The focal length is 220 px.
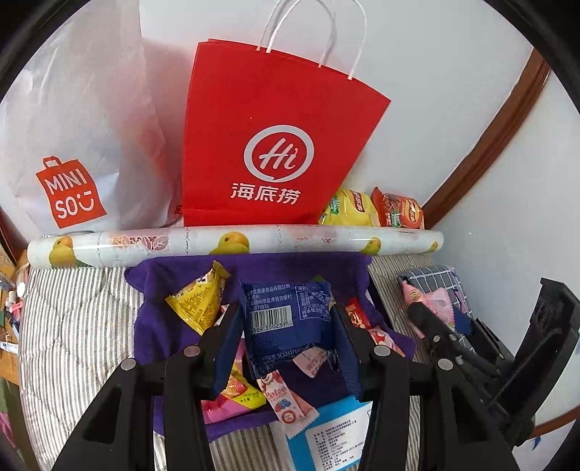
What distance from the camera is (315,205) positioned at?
0.335m

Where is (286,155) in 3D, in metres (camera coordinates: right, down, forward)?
(0.000, -0.113, 0.246)

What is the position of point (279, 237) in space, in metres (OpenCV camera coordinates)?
(-0.008, -0.019, 0.299)

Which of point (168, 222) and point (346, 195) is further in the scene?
point (346, 195)

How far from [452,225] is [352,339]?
27.54 inches

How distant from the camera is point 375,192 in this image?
0.501 metres

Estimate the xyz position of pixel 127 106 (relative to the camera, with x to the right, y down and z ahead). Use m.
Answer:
(-0.152, -0.139, 0.137)

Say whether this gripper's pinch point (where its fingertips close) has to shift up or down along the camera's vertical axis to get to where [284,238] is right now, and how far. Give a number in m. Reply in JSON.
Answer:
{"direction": "up", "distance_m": 0.053}

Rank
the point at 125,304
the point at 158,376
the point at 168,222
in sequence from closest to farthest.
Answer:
1. the point at 158,376
2. the point at 125,304
3. the point at 168,222

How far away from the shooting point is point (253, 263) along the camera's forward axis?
299 mm

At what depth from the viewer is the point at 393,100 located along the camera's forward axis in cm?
29.9

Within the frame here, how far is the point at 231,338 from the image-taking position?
88mm

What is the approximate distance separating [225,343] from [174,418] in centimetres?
4.0

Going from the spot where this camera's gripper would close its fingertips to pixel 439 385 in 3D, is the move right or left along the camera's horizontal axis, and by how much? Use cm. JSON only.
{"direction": "right", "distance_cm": 5.0}

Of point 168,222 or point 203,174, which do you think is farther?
point 168,222

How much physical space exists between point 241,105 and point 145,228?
0.202 metres

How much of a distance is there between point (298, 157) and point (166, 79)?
0.214 meters

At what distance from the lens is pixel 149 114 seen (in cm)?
18.2

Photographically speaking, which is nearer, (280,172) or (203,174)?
(203,174)

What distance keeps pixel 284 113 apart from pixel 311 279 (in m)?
0.237

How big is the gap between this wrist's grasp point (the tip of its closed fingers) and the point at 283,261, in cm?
18.8

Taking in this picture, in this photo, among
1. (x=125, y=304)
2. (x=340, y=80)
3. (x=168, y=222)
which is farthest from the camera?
(x=168, y=222)

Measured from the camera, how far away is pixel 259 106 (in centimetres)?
18.6

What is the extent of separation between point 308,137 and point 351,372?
0.779 ft

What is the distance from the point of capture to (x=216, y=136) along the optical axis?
0.671 feet

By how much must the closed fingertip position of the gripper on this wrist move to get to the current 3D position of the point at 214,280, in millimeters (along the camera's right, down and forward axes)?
(-76, -4, 98)

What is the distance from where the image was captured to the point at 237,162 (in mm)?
242
